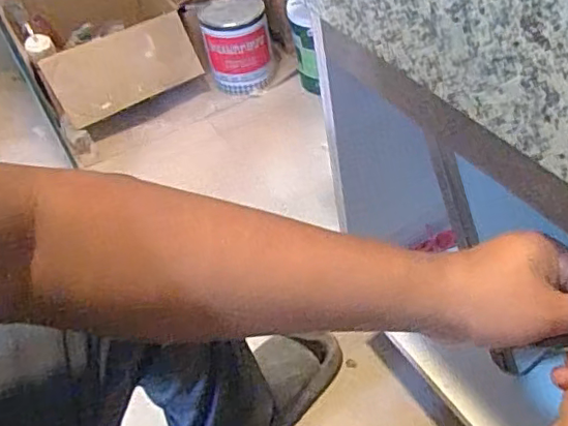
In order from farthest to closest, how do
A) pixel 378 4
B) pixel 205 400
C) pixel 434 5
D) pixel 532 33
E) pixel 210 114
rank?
1. pixel 210 114
2. pixel 205 400
3. pixel 378 4
4. pixel 434 5
5. pixel 532 33

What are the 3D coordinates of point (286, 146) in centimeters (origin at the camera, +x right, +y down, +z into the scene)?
(0.9, -16.4, 141.4)

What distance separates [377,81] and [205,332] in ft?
0.90

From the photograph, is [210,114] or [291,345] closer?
[291,345]

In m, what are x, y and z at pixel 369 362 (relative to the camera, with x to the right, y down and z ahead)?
(0.142, 0.234, 0.972)

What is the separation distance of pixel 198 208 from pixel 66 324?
3.69 inches

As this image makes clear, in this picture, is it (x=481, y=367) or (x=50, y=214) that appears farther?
(x=481, y=367)

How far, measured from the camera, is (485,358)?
77.4 centimetres

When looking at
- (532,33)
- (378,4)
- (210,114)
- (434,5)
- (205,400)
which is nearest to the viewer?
(532,33)

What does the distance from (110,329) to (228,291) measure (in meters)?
0.07

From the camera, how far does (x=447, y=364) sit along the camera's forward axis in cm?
78.3

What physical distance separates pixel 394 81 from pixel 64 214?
0.30 meters

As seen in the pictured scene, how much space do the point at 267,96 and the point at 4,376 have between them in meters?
1.15

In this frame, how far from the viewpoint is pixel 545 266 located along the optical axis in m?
0.35

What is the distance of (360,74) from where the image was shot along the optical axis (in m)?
0.54

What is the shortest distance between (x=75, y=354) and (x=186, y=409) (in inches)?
12.24

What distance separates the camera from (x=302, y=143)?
140.0cm

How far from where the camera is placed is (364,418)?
3.046 ft

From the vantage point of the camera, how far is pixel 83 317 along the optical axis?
14.25 inches

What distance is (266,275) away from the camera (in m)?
0.36

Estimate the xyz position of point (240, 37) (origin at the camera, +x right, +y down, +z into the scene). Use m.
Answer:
(-0.108, -0.446, 1.470)

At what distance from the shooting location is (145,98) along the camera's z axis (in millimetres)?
1494
